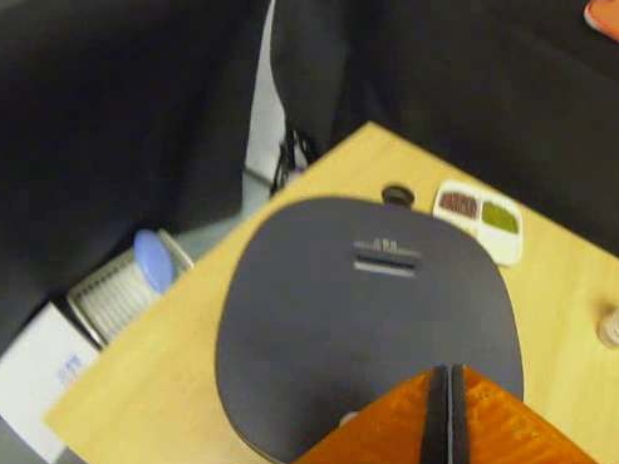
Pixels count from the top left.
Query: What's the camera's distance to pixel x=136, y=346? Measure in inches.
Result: 17.5 in.
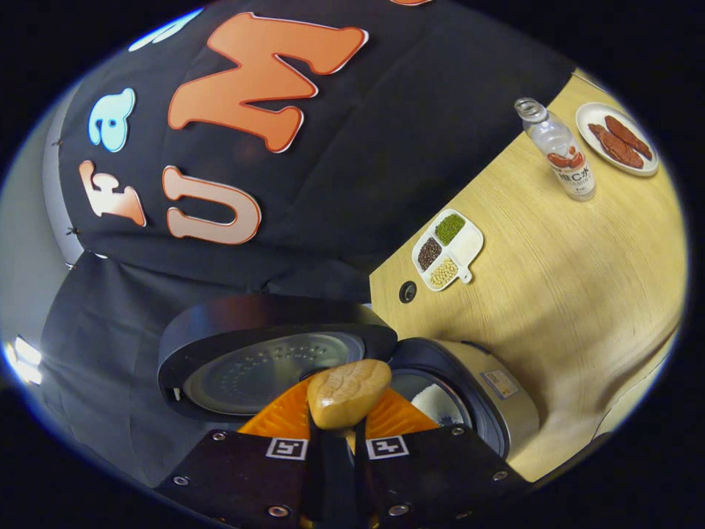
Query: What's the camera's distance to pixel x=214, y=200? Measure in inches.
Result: 18.7 in.
